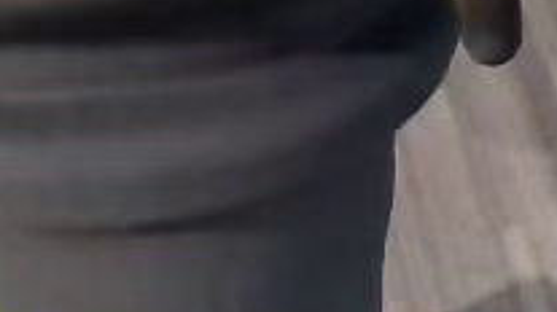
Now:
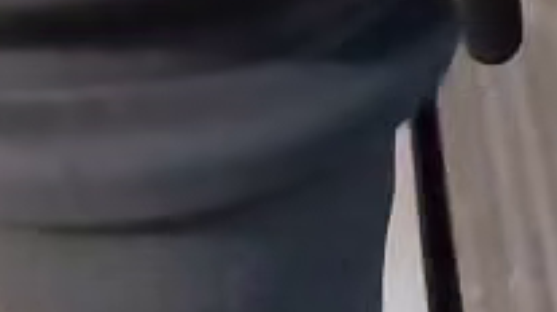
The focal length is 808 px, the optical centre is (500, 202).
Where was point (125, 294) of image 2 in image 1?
on the gripper
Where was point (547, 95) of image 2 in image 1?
hidden
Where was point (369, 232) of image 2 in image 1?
on the gripper
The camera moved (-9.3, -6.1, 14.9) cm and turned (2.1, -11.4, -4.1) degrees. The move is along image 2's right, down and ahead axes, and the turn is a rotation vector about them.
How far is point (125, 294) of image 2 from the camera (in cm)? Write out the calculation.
Match in image 1: it moves with the camera, so can't triangulate
Depth by eye ≈ 5.5 cm
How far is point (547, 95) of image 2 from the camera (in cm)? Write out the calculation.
Match in image 1: hidden, so can't triangulate
Depth by eye ≈ 81.9 cm
